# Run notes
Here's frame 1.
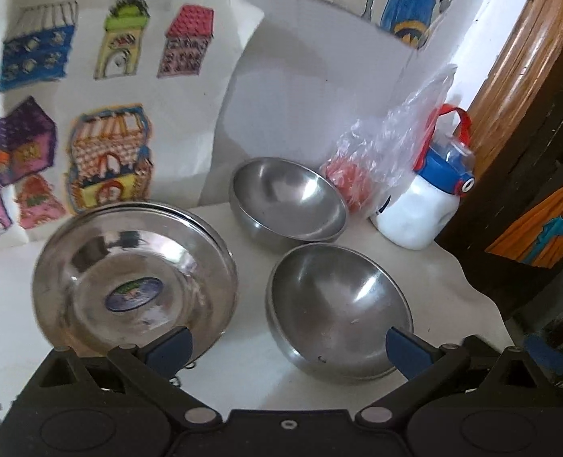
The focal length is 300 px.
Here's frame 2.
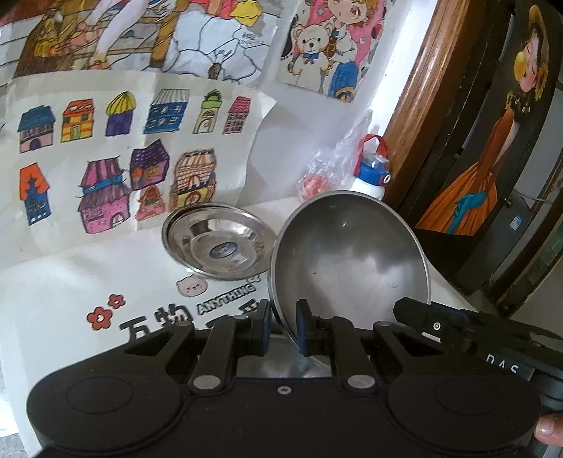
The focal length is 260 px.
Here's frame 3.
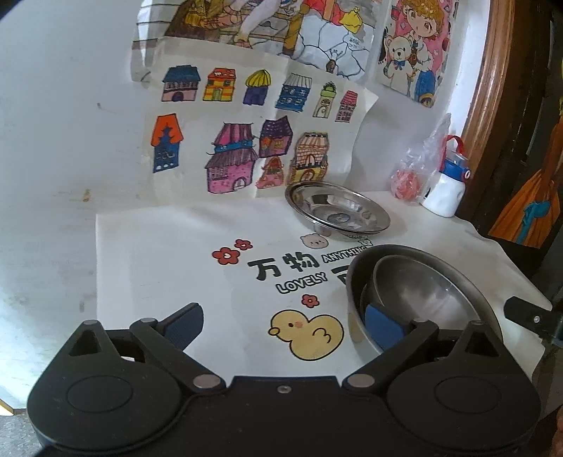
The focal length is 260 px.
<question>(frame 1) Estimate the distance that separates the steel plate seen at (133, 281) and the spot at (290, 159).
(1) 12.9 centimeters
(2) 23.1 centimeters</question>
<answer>2</answer>
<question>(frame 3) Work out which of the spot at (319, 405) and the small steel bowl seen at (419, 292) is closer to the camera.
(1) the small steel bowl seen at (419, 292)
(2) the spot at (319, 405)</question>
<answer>2</answer>
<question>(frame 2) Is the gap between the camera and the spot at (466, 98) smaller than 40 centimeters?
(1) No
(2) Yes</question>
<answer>1</answer>
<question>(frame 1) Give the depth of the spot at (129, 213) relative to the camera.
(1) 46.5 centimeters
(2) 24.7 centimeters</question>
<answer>2</answer>
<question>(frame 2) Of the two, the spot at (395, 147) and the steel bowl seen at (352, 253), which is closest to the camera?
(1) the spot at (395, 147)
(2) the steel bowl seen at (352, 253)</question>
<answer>2</answer>
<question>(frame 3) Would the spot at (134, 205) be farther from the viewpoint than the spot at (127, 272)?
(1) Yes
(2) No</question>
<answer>1</answer>
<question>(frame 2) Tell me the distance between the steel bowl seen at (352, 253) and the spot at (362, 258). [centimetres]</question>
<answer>0.9 centimeters.</answer>
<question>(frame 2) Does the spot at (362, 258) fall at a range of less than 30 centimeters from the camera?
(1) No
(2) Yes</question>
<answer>2</answer>
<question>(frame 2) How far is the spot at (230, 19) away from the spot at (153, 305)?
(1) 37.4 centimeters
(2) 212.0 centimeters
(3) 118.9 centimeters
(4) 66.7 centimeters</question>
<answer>1</answer>
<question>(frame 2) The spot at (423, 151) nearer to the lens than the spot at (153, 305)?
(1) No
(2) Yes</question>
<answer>1</answer>
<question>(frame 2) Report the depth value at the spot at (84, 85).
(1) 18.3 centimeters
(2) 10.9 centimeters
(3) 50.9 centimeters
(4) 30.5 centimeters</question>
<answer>1</answer>
